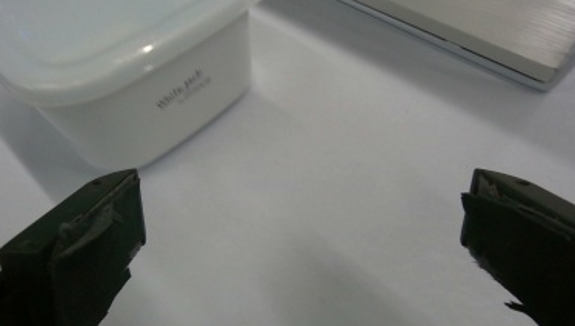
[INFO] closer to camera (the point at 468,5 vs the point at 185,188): the point at 185,188
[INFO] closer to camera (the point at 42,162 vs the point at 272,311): the point at 272,311
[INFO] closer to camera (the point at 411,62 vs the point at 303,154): the point at 303,154
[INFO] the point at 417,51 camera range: 21.9 centimeters
